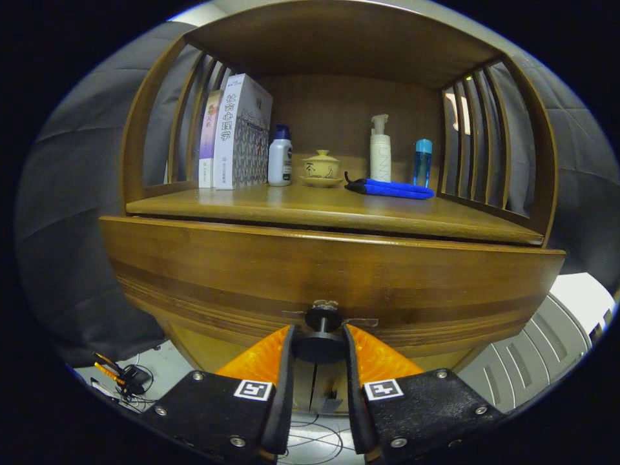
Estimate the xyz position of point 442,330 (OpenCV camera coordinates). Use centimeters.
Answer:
(13.2, 11.1, 16.0)

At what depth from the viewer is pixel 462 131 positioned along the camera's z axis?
0.309 m

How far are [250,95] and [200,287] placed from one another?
367mm

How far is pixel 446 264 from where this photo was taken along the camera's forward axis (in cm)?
14.6

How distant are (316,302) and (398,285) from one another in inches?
2.70

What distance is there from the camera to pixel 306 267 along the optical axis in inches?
6.22

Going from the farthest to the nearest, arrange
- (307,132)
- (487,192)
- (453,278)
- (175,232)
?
(307,132), (487,192), (175,232), (453,278)

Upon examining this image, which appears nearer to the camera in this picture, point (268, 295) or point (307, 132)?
point (268, 295)

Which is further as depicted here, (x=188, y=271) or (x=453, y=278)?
(x=188, y=271)

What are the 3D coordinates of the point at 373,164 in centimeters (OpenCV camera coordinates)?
(13.0, -16.3, 40.4)

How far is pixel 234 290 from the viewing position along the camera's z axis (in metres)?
0.171

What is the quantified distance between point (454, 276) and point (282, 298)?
14.9 cm

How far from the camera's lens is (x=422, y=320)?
0.160 metres

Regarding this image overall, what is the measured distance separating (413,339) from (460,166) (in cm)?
40.5

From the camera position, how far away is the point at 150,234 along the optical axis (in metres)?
0.178

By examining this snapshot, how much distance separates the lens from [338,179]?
0.400m

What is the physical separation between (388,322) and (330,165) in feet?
1.046

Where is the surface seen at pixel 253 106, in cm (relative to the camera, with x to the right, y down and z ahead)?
(-10.9, -27.6, 32.3)

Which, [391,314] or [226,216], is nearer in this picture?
[391,314]

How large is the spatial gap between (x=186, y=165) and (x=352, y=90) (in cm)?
43.7

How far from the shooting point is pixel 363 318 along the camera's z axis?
164 millimetres

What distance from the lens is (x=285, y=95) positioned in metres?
0.438

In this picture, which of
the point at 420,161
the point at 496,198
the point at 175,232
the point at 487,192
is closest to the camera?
the point at 175,232
